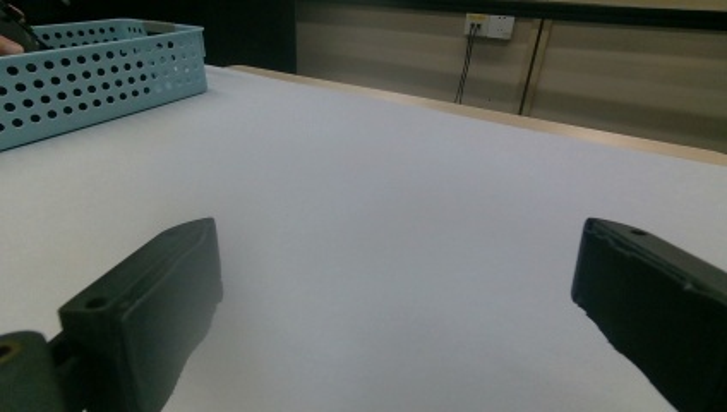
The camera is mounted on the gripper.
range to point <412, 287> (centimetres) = 22
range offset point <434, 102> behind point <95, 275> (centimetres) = 34
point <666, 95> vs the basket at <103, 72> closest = basket at <103, 72>
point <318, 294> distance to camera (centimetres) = 21
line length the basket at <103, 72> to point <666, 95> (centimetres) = 159
